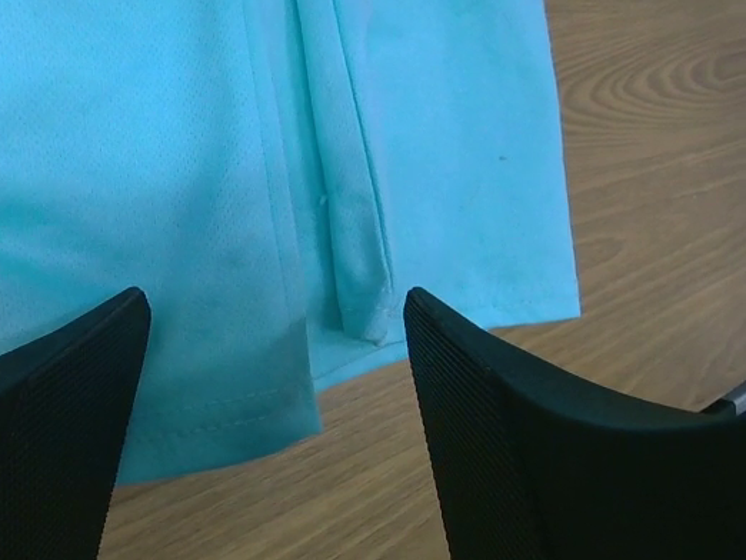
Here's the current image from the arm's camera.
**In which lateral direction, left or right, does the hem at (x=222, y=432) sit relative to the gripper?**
Left

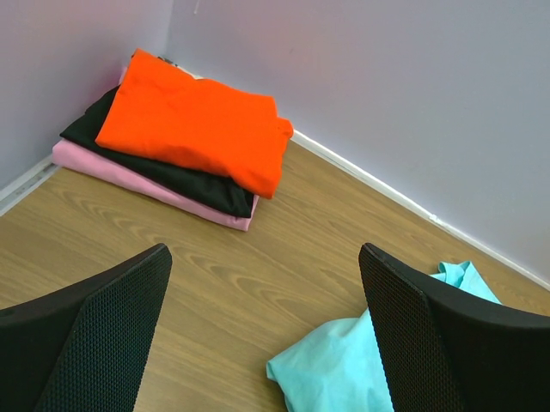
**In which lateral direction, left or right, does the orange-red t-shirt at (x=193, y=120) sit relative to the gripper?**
Left

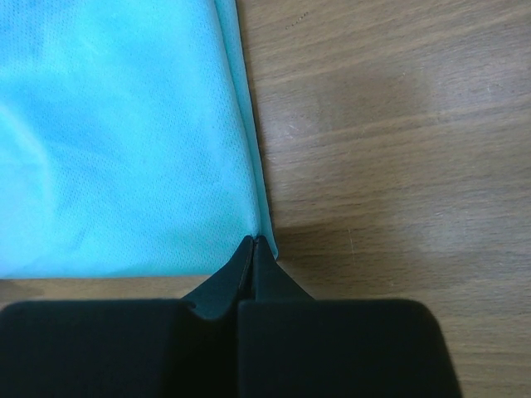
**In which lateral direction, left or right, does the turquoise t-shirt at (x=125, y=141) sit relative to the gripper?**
Left

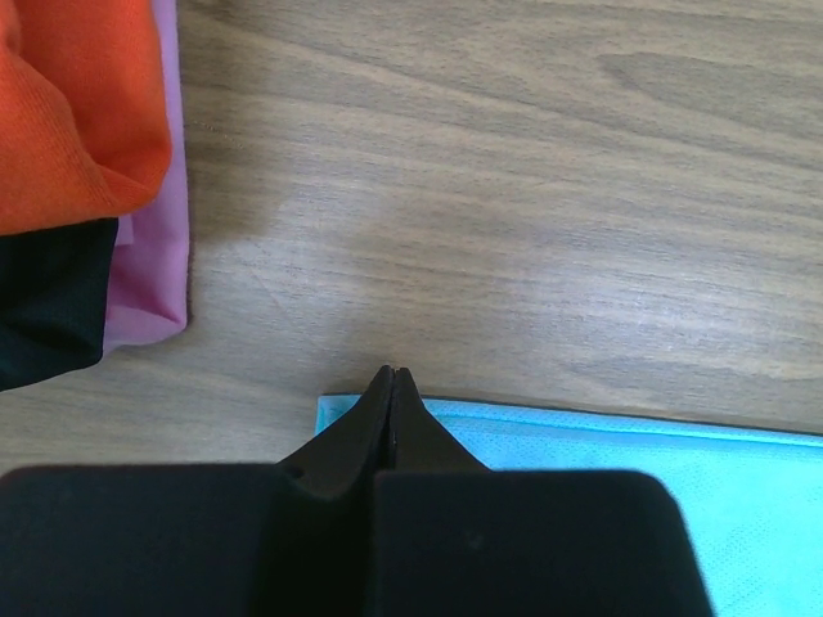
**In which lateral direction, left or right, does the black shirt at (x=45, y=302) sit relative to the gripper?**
Left

